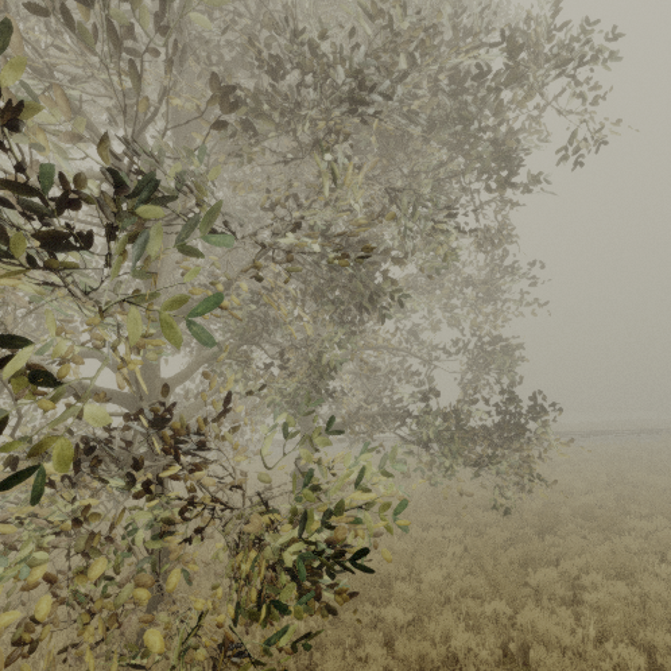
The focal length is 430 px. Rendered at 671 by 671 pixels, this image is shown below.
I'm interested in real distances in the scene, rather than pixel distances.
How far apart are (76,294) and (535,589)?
910 cm

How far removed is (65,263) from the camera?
2263mm

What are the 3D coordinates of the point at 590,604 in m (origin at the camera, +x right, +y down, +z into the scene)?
(4.36, 4.58, 7.39)

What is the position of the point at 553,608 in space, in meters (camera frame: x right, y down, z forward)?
(3.70, 4.62, 7.37)

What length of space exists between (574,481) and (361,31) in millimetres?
16698

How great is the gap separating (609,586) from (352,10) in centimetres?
966

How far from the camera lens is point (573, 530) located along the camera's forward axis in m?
11.1

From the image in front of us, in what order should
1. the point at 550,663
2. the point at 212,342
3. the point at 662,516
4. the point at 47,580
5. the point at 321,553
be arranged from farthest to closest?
1. the point at 662,516
2. the point at 550,663
3. the point at 47,580
4. the point at 321,553
5. the point at 212,342

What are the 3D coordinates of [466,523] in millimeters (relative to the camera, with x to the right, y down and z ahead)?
(3380, 4819, 11138)

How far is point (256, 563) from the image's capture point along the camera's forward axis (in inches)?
129

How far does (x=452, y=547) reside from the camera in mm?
9498

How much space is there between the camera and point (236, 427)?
4.56 m

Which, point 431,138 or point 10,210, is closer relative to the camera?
point 10,210

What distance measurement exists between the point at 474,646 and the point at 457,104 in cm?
787

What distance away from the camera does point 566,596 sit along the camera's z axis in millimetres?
7789

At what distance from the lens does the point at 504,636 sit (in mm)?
6664

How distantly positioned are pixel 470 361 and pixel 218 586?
12120 millimetres

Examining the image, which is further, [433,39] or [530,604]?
[530,604]

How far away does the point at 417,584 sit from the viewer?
7669mm

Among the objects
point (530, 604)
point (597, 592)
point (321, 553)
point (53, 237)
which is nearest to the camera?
point (53, 237)

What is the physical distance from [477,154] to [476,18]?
2.03 m

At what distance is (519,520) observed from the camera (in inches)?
465
